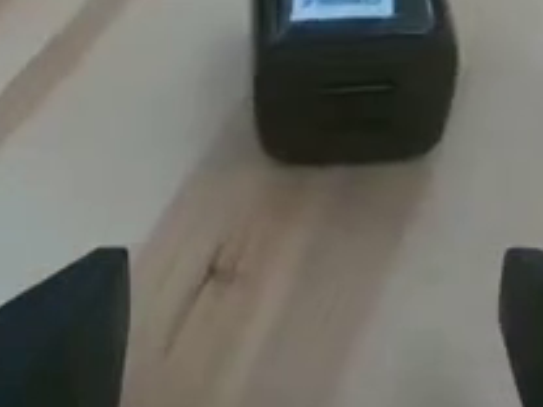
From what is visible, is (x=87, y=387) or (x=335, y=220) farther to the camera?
(x=335, y=220)

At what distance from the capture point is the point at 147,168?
15.3 centimetres

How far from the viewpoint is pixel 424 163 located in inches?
5.93

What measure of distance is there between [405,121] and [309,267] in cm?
2.9

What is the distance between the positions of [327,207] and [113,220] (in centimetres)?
3.7

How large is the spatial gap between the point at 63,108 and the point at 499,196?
81 millimetres

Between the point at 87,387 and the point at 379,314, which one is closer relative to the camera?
the point at 87,387

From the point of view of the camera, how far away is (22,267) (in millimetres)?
142

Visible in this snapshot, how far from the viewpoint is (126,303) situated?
0.342ft

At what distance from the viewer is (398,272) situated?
0.455 ft

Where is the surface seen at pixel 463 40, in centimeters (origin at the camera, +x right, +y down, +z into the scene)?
(3.8, -3.2, 16.7)

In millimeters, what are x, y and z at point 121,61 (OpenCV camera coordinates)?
(-30, -29, 168)

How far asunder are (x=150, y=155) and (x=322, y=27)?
4.4 centimetres

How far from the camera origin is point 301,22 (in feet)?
0.419

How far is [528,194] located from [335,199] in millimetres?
33

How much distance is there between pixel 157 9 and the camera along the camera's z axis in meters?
0.176

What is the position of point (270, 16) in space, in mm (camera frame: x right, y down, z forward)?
(0, -29, 130)

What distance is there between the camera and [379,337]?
5.22 inches

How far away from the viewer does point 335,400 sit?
12.7 centimetres

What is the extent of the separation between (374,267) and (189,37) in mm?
63
